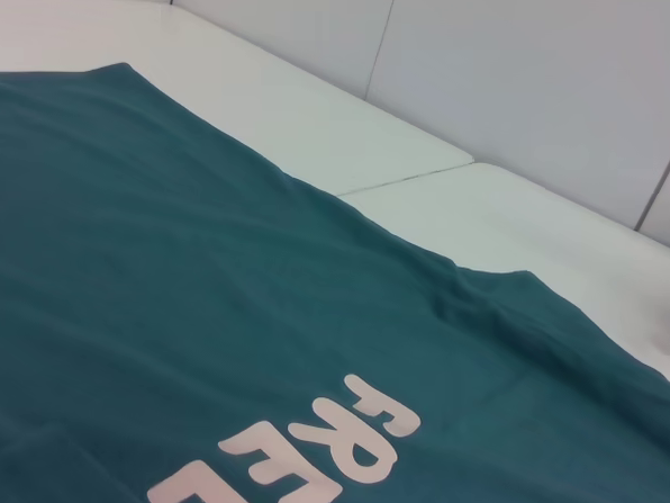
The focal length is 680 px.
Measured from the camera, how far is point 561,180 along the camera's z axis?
80.5cm

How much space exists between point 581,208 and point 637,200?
0.057 m

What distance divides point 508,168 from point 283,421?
58.7 centimetres

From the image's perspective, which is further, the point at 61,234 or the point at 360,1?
the point at 360,1

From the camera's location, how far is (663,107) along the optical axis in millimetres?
727

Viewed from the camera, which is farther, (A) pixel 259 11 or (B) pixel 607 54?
(A) pixel 259 11

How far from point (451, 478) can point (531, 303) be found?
21.3 centimetres

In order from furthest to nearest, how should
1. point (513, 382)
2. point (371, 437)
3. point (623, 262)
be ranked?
1. point (623, 262)
2. point (513, 382)
3. point (371, 437)

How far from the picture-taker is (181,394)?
1.072 ft

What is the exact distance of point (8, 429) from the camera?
279 mm

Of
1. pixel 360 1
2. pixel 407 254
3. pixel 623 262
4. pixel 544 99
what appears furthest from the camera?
pixel 360 1

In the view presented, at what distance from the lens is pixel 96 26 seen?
0.859 metres

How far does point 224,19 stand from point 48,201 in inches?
26.91

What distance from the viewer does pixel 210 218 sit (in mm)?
491

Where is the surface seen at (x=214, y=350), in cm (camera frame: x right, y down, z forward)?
(-6.4, 5.3, 36.2)

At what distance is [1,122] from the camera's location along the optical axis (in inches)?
20.96

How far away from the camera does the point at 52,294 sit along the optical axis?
365 mm

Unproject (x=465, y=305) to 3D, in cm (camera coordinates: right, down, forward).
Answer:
(9.0, 3.7, 47.1)

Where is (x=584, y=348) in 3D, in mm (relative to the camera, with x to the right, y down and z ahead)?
(162, 63, 453)

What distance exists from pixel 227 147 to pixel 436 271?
23.3 centimetres

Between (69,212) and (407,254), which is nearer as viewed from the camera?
(69,212)

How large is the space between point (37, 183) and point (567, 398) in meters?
0.369

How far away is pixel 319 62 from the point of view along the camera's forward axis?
3.175 feet
